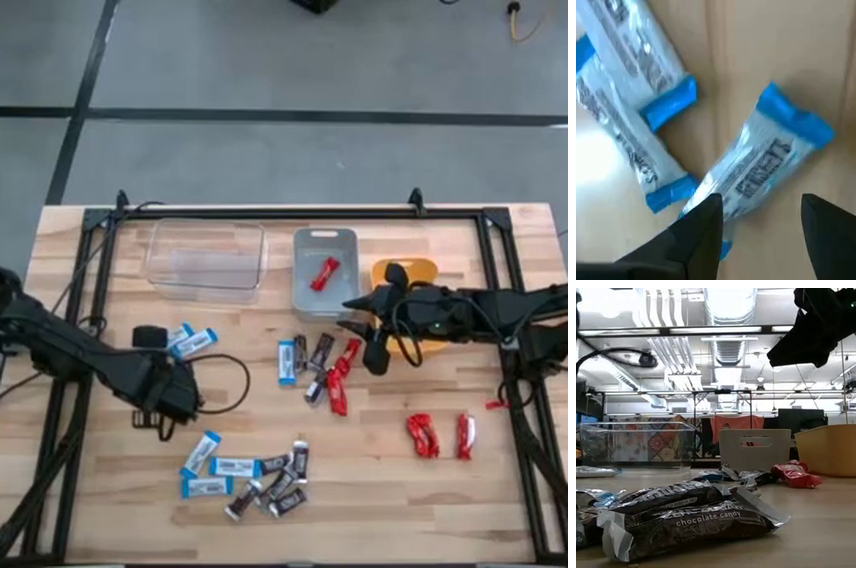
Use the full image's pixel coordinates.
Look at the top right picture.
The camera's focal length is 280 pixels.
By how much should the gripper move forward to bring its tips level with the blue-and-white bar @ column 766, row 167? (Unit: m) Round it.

0.01 meters.

